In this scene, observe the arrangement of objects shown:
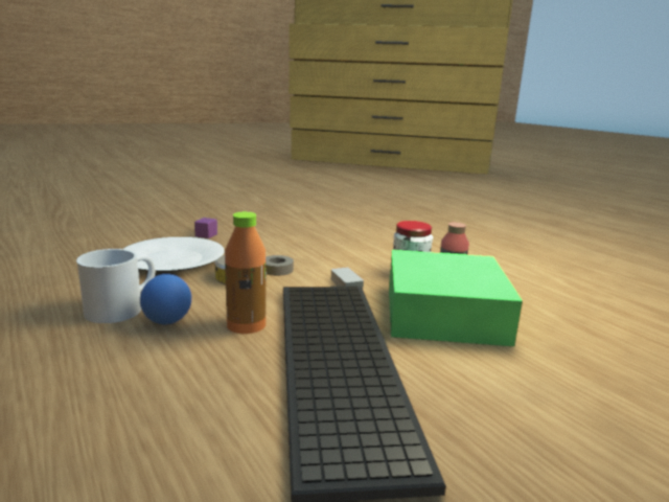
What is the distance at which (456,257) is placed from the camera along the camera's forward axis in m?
0.814

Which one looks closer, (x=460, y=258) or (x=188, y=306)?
(x=188, y=306)

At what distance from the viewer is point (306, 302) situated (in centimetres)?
74.8

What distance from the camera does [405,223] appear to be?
2.899ft

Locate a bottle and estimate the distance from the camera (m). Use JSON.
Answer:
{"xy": [245, 276], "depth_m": 0.657}

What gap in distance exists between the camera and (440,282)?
27.78 inches

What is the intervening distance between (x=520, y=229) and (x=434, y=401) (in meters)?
0.821

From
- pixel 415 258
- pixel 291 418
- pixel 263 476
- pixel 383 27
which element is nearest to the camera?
pixel 263 476

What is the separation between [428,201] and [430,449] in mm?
1137

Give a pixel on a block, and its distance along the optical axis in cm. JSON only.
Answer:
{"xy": [346, 277], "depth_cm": 84.6}

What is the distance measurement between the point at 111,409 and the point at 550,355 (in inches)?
21.15

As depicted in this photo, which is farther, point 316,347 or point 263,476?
point 316,347

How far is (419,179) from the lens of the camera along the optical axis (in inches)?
74.44

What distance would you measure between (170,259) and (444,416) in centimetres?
60.8

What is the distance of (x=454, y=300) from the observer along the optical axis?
2.184ft

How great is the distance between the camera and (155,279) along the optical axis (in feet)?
2.228

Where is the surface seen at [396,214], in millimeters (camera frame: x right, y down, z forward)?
(168, -97, 1352)

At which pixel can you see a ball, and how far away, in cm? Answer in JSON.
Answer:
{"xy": [165, 299], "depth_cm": 66.4}

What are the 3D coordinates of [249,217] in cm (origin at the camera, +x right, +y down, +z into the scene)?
(-11.0, -4.4, 64.8)

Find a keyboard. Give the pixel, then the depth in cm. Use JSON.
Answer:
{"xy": [348, 405], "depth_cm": 51.3}

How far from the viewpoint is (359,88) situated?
1999 mm
